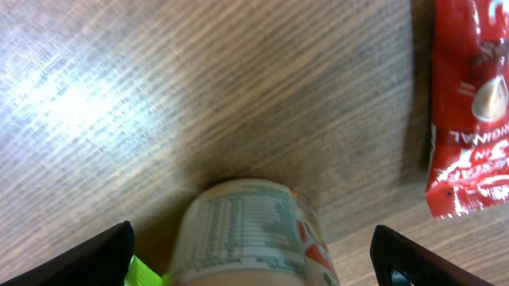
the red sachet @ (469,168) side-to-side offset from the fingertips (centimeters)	right: 8.5
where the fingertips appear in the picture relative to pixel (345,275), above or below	above
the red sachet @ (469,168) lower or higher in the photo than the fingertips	higher
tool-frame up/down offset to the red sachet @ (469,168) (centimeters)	up: 2.0
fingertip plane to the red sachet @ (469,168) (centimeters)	1.5
